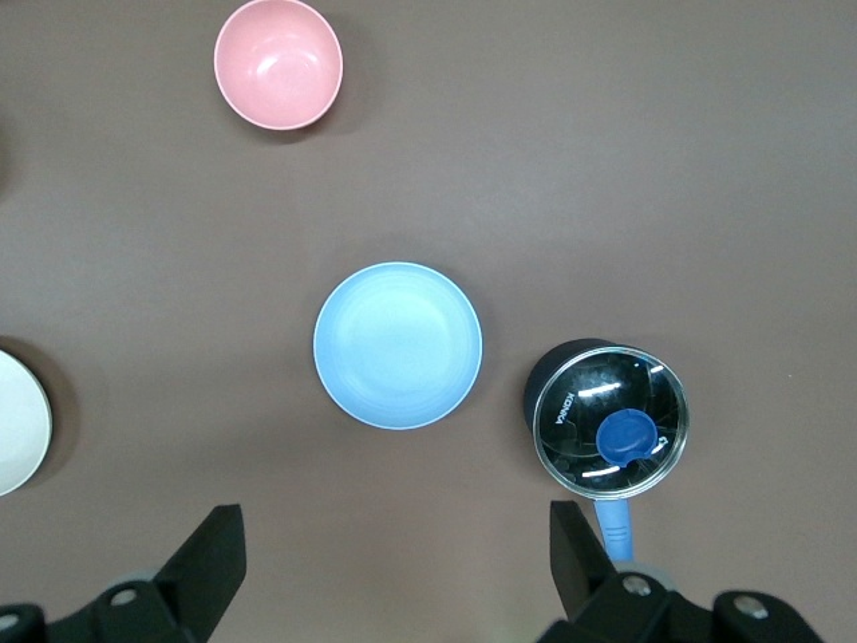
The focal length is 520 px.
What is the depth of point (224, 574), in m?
0.135
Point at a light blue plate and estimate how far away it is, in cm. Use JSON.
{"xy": [397, 344], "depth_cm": 63.9}
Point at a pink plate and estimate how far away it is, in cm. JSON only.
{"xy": [277, 54], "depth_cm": 59.6}
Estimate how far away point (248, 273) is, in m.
0.632
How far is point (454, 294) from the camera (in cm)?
62.8
